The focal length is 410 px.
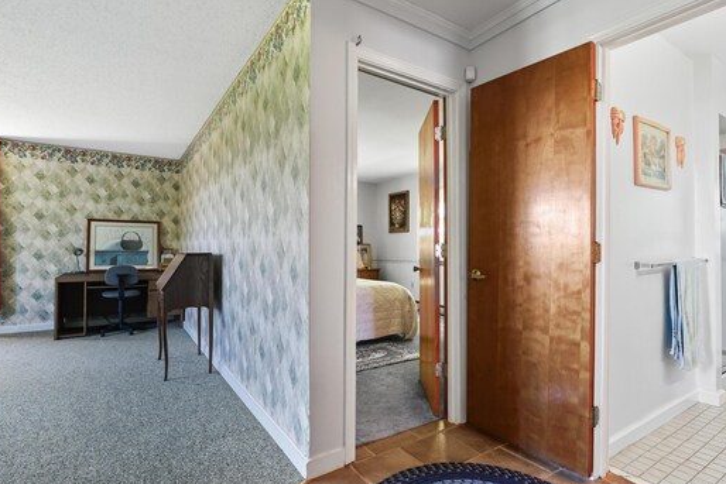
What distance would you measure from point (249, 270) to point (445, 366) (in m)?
1.48

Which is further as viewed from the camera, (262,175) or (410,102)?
(410,102)

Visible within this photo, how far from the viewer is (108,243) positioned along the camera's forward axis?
18.9 ft

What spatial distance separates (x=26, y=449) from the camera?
2279 mm

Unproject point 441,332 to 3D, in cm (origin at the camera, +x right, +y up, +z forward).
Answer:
(50, -57, 257)

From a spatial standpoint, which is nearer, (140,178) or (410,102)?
(410,102)

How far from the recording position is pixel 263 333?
103 inches

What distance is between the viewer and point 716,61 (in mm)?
2848

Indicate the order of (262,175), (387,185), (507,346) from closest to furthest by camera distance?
(507,346) → (262,175) → (387,185)

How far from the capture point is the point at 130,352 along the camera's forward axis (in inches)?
167

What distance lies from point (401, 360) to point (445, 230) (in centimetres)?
170

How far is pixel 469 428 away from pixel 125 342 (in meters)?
3.97

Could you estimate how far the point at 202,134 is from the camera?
4.67 meters

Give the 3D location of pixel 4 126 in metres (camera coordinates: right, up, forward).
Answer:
(-3.77, 1.22, 4.65)

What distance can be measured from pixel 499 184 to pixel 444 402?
4.65 feet

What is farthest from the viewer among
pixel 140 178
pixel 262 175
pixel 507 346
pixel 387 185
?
pixel 387 185

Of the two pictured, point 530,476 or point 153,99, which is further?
point 153,99

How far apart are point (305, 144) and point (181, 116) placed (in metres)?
2.76

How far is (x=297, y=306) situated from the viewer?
2.11 m

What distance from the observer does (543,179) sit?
2.05m

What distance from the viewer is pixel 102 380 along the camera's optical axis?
11.1ft

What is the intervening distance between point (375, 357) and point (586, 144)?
8.79 ft

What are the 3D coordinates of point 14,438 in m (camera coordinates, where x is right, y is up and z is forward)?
(-1.94, -1.10, 2.41)
